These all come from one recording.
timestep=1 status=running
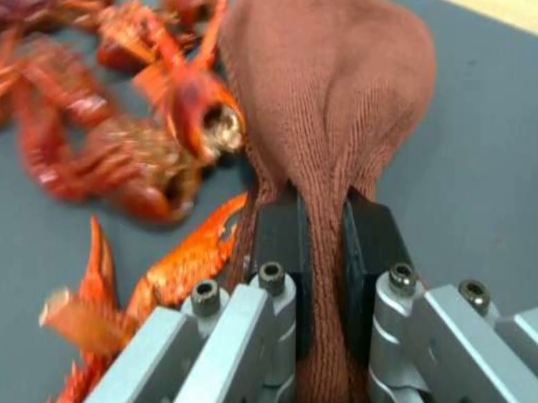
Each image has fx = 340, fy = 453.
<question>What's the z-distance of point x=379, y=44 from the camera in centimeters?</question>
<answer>14.9 centimetres</answer>
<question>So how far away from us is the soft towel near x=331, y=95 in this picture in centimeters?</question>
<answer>13.3 centimetres</answer>
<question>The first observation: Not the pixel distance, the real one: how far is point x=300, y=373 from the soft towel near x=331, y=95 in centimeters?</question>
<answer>7.9 centimetres</answer>
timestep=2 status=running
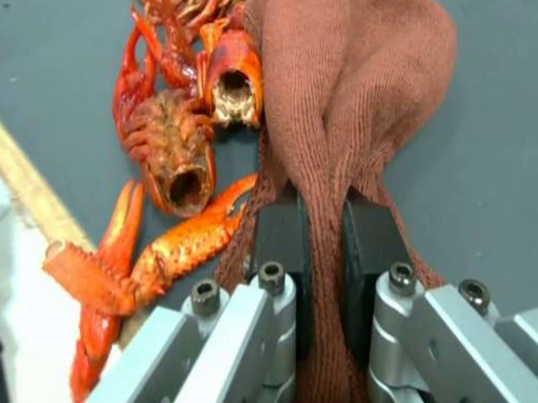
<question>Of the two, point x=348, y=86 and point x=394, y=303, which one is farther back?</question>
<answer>Point x=348, y=86</answer>
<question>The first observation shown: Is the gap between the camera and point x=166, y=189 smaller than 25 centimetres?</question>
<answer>Yes</answer>
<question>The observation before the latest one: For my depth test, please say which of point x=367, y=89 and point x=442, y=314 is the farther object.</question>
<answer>Point x=367, y=89</answer>
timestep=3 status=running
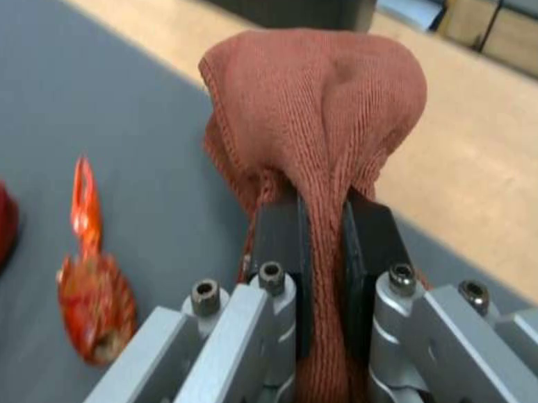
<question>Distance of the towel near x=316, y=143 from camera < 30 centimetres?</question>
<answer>Yes</answer>
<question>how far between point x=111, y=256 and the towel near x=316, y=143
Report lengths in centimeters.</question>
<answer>13.8 centimetres</answer>
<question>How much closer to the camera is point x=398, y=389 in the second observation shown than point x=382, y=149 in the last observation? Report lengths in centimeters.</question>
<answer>4.8 centimetres</answer>
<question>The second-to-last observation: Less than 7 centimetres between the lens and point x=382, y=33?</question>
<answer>No</answer>
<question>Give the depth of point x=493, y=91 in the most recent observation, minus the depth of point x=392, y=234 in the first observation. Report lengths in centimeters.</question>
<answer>24.8 centimetres</answer>
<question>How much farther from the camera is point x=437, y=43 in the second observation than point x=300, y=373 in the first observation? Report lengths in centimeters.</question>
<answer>4.7 centimetres</answer>
